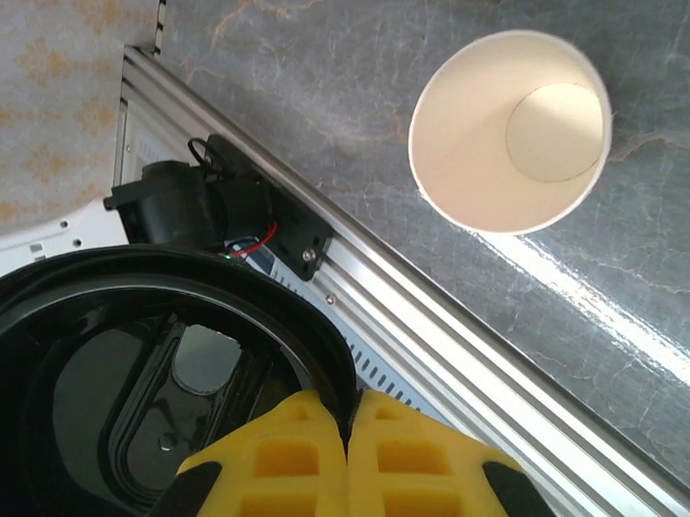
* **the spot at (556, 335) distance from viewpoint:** 30.0 centimeters
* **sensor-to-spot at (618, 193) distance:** 25.6 centimeters
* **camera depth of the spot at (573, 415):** 30.7 centimeters
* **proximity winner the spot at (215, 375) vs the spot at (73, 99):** the spot at (215, 375)
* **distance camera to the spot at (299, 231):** 42.5 centimeters
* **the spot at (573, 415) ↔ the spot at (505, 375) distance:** 5.3 centimeters
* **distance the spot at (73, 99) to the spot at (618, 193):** 63.4 centimeters
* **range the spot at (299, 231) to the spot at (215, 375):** 32.4 centimeters
